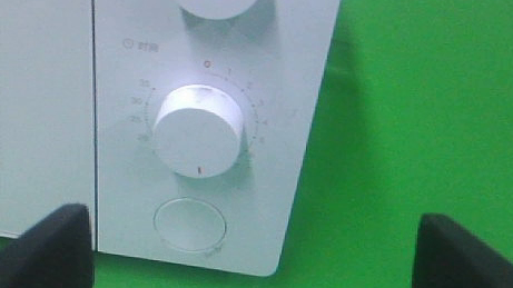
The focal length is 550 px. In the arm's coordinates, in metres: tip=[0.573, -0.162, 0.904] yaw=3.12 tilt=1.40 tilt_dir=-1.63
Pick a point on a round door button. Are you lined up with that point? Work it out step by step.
Round door button: pixel (190, 224)
Where the gripper would land if lowered straight down: below the image
Offset right in the image: about -0.010 m
Offset up in the image: about 0.110 m
Image right, in the arm's axes = (cos(yaw), sin(yaw)) = (cos(3.12), sin(3.12)) = (-1.000, 0.022)
Image up, in the arm's axes = (-sin(yaw), cos(yaw)) = (-0.022, -1.000)
Move = offset right * image right + offset up * image up = -0.010 * (-1.000, 0.022) + 0.110 * (-0.022, -1.000) = (0.008, -0.110) m
Target = tip + move = (0.573, -0.162) + (0.008, -0.110) = (0.581, -0.272) m
Distance to move = sqrt(0.008^2 + (-0.110)^2) = 0.110 m
Lined up (within 0.02 m)? 0.110 >= 0.02, so no
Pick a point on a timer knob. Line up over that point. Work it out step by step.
Timer knob: pixel (198, 131)
Where the gripper would land if lowered straight down: below the image
Offset right in the image: about -0.014 m
Offset up in the image: about 0.096 m
Image right, in the arm's axes = (cos(yaw), sin(yaw)) = (cos(3.12), sin(3.12)) = (-1.000, 0.022)
Image up, in the arm's axes = (-sin(yaw), cos(yaw)) = (-0.022, -1.000)
Move = offset right * image right + offset up * image up = -0.014 * (-1.000, 0.022) + 0.096 * (-0.022, -1.000) = (0.012, -0.096) m
Target = tip + move = (0.573, -0.162) + (0.012, -0.096) = (0.585, -0.258) m
Distance to move = sqrt(0.012^2 + (-0.096)^2) = 0.097 m
Already lined up (within 0.02 m)? 0.097 >= 0.02, so no
